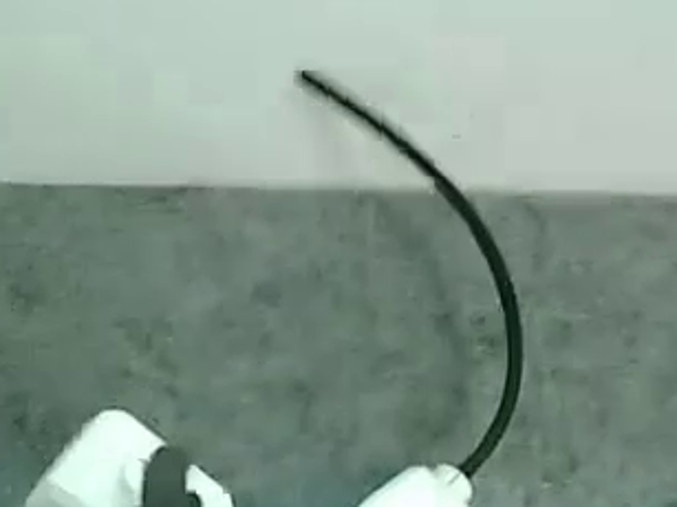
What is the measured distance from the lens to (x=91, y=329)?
24.5 centimetres

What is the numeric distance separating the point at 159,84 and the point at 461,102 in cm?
7.8

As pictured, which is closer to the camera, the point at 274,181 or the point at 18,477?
the point at 18,477

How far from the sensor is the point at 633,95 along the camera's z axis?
268mm

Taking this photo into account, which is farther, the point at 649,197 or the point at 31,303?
the point at 649,197

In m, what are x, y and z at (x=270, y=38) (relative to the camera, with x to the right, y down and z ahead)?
(-0.017, -0.051, 0.242)

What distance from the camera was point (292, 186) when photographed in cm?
27.9

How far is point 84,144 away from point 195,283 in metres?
0.047

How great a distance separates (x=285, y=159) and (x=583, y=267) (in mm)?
86

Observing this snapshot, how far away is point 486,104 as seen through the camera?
10.45 inches

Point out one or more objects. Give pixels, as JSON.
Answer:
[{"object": "pale plug", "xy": [91, 486]}]

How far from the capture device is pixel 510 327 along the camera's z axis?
0.255 meters

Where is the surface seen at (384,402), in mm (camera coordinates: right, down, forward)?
(11, 37, 243)

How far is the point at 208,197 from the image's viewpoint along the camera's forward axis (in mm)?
271

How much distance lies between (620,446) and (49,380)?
0.458 feet

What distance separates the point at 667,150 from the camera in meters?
0.285

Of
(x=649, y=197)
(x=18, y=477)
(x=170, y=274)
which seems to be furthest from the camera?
(x=649, y=197)

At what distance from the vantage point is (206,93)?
0.830ft
